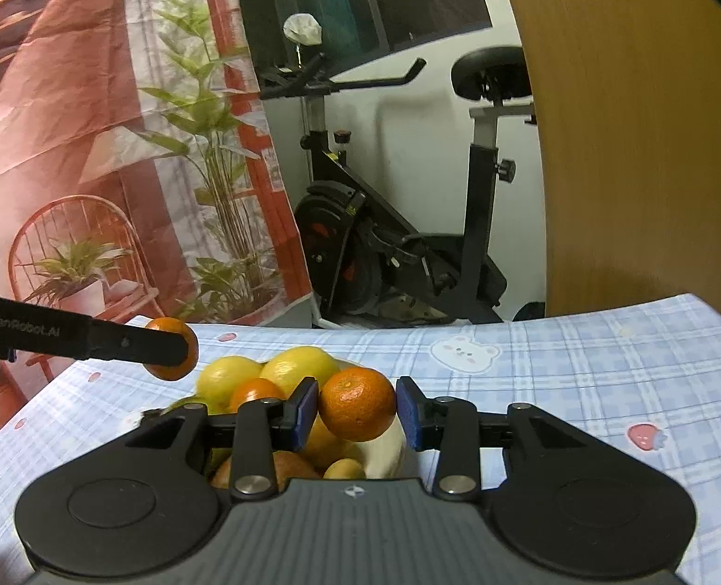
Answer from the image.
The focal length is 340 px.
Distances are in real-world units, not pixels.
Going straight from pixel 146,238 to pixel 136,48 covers 56.8 cm.
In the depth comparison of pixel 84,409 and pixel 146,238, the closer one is pixel 84,409.
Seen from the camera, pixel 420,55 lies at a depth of 92.1 cm.
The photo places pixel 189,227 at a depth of 88.9 cm.
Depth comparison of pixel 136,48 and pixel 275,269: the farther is pixel 275,269.
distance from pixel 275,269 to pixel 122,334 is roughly 98.4 cm
